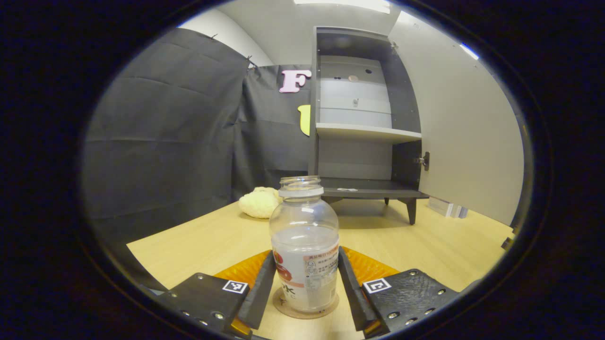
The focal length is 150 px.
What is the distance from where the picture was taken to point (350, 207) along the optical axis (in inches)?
28.05

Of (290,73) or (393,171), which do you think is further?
(290,73)

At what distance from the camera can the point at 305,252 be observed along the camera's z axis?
10.1 centimetres

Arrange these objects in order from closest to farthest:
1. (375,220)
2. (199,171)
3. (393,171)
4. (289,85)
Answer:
(375,220) < (393,171) < (199,171) < (289,85)

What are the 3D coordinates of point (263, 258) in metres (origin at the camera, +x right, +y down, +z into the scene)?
(-0.037, 0.096, 0.120)

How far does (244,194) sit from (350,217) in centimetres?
95.5

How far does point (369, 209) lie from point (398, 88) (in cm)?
71.3

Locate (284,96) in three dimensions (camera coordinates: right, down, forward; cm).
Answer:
(-16.9, -81.2, 127.4)

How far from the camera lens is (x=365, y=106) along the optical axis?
2.344 ft

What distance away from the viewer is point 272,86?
1.29 meters

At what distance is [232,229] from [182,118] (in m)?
0.88

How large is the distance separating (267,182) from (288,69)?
1.42m

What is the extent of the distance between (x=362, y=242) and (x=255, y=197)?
0.43 metres

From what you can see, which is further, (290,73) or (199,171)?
(290,73)

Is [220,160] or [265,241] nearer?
[265,241]

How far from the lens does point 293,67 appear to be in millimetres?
1330

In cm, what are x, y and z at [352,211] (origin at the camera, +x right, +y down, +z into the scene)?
(23.6, 21.5, 65.7)

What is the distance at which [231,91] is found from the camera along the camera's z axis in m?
1.14

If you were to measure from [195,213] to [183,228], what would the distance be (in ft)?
1.83

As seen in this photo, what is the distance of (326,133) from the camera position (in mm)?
572

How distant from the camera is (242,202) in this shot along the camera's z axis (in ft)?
1.87

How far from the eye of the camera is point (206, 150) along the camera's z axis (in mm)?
952

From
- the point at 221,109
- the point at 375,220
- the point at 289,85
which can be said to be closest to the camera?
the point at 375,220
